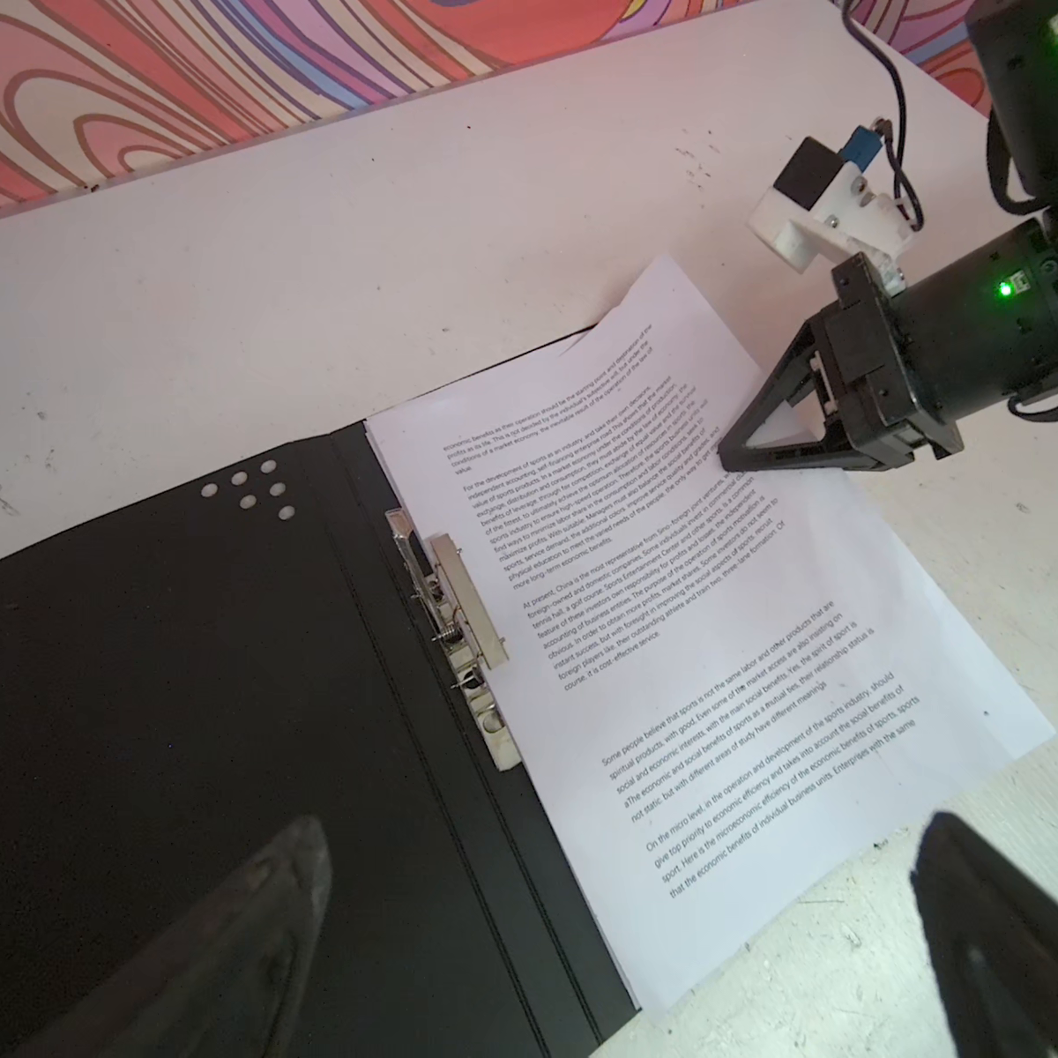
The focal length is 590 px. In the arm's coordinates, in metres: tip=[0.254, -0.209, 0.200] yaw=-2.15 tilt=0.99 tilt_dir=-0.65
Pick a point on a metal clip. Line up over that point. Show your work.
Metal clip: pixel (467, 614)
Spot straight below the gripper: (566, 879)
Offset right in the image ≈ -0.051 m
Offset up in the image ≈ 0.103 m
Image right, in the arm's axes = (cos(yaw), sin(yaw)) = (cos(-2.15), sin(-2.15)) = (-0.547, -0.837)
Image up, in the arm's axes = (-sin(yaw), cos(yaw)) = (0.837, -0.547)
Move = offset right · image right + offset up · image up = -0.051 · (-0.547, -0.837) + 0.103 · (0.837, -0.547) = (0.114, -0.014) m
Target = tip + move = (0.254, -0.209) + (0.114, -0.014) = (0.368, -0.223) m
Distance to move = √(0.114² + (-0.014)²) = 0.115 m
Already lined up (within 0.02 m)? 0.115 ≥ 0.02, so no
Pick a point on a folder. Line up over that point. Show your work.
Folder: pixel (85, 686)
Spot straight below the gripper: (566, 879)
Offset right in the image ≈ -0.220 m
Offset up in the image ≈ 0.073 m
Image right, in the arm's axes = (cos(yaw), sin(yaw)) = (cos(-2.15), sin(-2.15)) = (-0.547, -0.837)
Image up, in the arm's axes = (-sin(yaw), cos(yaw)) = (0.837, -0.547)
Move = offset right · image right + offset up · image up = -0.220 · (-0.547, -0.837) + 0.073 · (0.837, -0.547) = (0.181, 0.144) m
Target = tip + move = (0.254, -0.209) + (0.181, 0.144) = (0.435, -0.065) m
Distance to move = √(0.181² + 0.144²) = 0.231 m
Already lined up (within 0.02 m)? 0.231 ≥ 0.02, so no
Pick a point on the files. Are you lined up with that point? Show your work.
Files: pixel (681, 642)
Spot straight below the gripper: (566, 879)
Offset right in the image ≈ 0.056 m
Offset up in the image ≈ 0.100 m
Image right, in the arm's axes = (cos(yaw), sin(yaw)) = (cos(-2.15), sin(-2.15)) = (-0.547, -0.837)
Image up, in the arm's axes = (-sin(yaw), cos(yaw)) = (0.837, -0.547)
Move = offset right · image right + offset up · image up = 0.056 · (-0.547, -0.837) + 0.100 · (0.837, -0.547) = (0.053, -0.102) m
Target = tip + move = (0.254, -0.209) + (0.053, -0.102) = (0.307, -0.311) m
Distance to move = √(0.053² + (-0.102)²) = 0.115 m
Lined up (within 0.02 m)? 0.115 ≥ 0.02, so no
